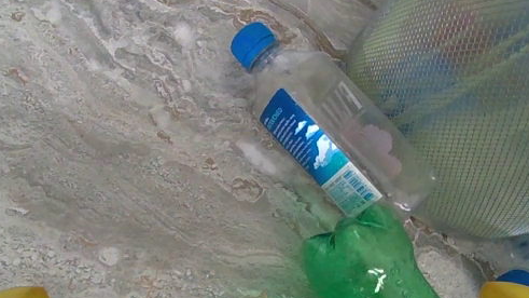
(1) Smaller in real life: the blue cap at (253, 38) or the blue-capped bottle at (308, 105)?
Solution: The blue cap.
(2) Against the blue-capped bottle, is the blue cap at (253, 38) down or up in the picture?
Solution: Up.
